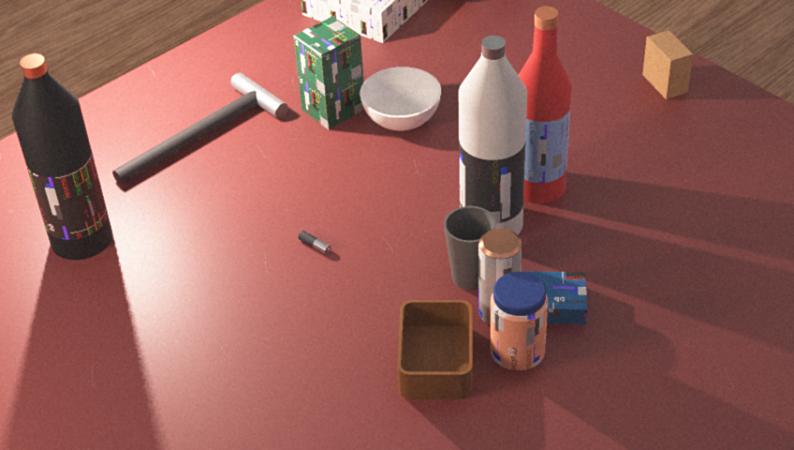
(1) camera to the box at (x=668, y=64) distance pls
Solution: 2.05 m
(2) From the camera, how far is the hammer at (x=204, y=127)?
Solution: 2.05 m
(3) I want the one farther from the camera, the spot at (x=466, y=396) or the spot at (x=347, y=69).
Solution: The spot at (x=347, y=69)
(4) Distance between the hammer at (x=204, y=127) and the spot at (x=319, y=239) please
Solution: 0.30 m
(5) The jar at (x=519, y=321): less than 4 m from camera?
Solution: Yes
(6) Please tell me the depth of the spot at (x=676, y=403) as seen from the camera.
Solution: 1.66 m
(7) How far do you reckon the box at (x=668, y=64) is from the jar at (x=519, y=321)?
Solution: 0.60 m
